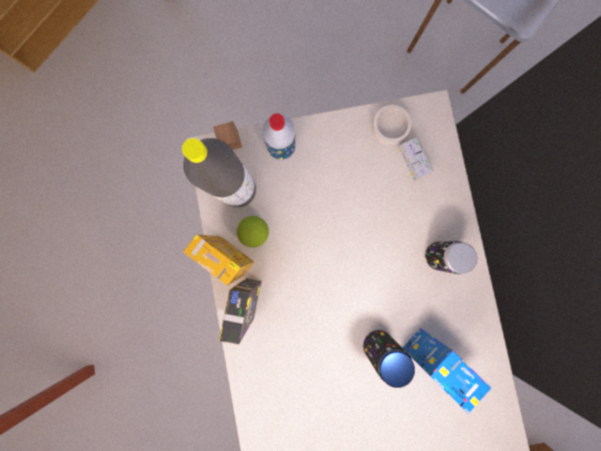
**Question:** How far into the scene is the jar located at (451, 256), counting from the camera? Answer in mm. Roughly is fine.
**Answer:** 608 millimeters.

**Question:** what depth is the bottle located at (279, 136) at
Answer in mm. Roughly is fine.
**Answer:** 595 millimeters.

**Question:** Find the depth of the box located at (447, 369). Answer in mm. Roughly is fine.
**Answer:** 552 millimeters.

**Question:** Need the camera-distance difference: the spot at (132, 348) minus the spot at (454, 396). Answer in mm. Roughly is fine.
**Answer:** 1013 millimeters.

